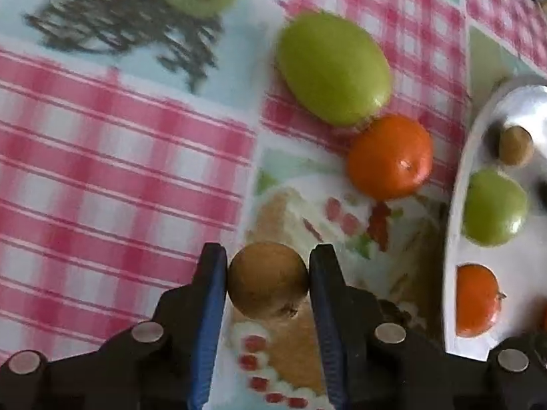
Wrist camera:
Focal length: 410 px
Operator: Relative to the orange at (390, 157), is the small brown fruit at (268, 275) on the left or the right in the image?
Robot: left
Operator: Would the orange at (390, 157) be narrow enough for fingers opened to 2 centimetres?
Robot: nope
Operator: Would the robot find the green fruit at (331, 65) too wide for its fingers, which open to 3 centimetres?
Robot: yep
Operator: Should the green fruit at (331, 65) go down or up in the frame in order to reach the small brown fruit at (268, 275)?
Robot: down
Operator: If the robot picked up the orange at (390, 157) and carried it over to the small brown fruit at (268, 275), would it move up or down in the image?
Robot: down
